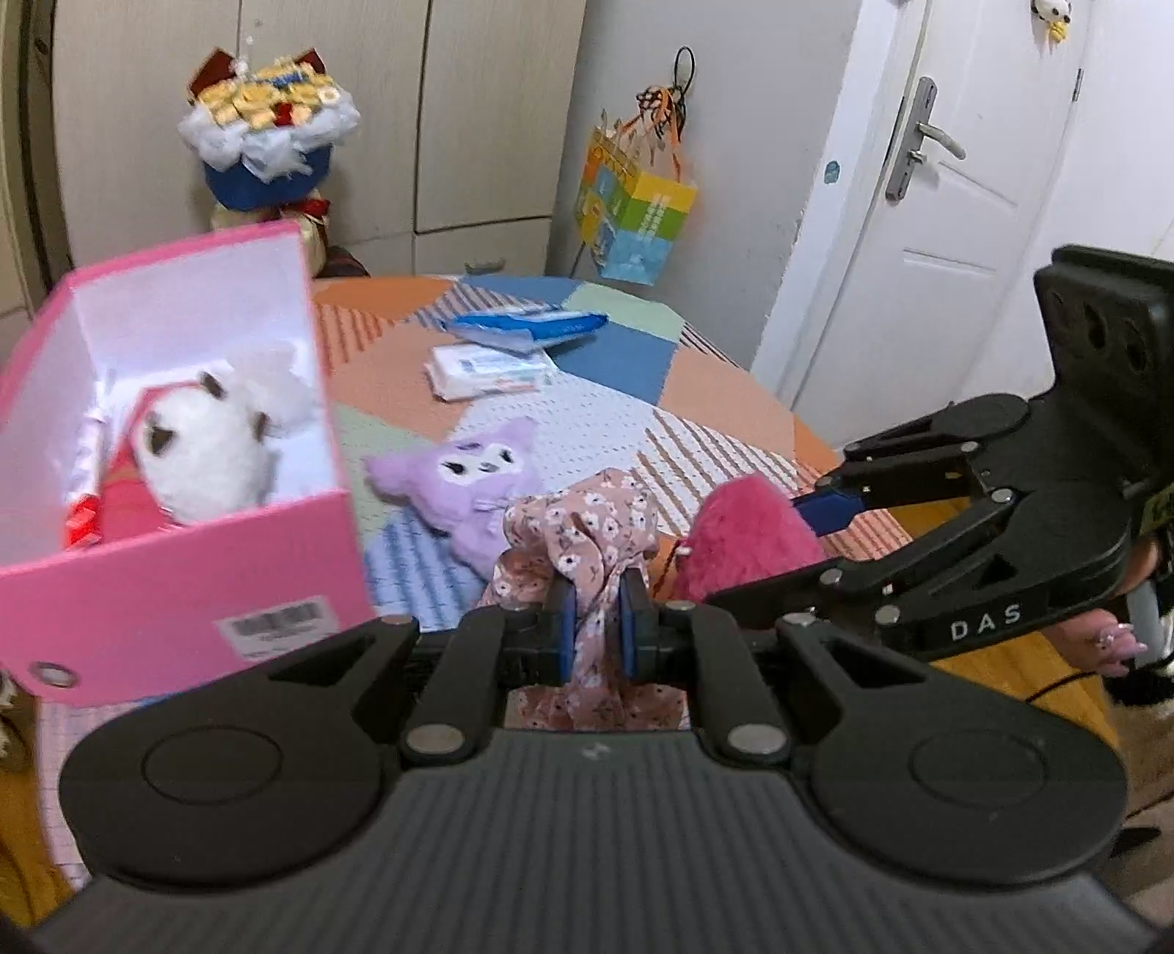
How broad is the magenta plush at 748,534, in millimeters? Answer in JSON. -> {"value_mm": 47}
distance the pink box at 152,614 and the magenta plush at 748,534
Measure in millimeters. Answer in JSON. -> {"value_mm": 223}
